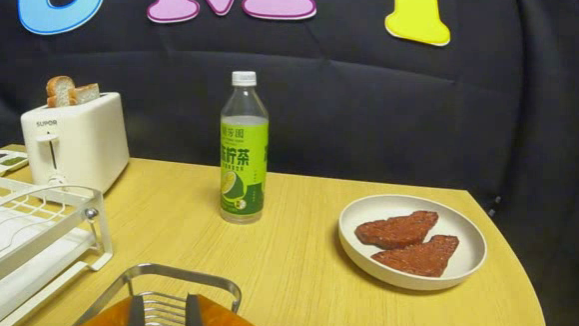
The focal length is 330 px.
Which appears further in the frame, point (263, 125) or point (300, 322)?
point (263, 125)

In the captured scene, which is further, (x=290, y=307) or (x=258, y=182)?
(x=258, y=182)

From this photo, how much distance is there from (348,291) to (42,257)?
1.106 ft

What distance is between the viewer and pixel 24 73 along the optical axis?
0.605m

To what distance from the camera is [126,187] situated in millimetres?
509

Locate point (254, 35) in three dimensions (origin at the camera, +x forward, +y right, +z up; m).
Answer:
(0.606, -0.053, 0.288)

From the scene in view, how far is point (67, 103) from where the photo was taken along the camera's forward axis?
44.2 cm

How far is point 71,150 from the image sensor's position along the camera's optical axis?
380mm

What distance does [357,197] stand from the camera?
52.5 cm

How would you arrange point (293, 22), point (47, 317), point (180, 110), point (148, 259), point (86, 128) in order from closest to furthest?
point (47, 317) → point (148, 259) → point (86, 128) → point (293, 22) → point (180, 110)

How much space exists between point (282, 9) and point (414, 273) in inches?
22.13

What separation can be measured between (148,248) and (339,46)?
0.545m

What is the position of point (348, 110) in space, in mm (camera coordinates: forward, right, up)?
(666, 128, 120)

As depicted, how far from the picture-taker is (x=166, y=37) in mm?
597

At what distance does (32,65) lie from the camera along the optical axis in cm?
59.9

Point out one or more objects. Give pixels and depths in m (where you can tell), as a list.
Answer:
- green-labelled bottle (243, 150): 0.393 m
- wood-grain table (319, 296): 0.300 m
- white toaster (76, 142): 0.382 m
- pale dish (412, 241): 0.390 m
- wire basket (165, 296)

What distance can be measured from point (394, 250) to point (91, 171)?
0.431m

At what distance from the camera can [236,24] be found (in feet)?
1.958
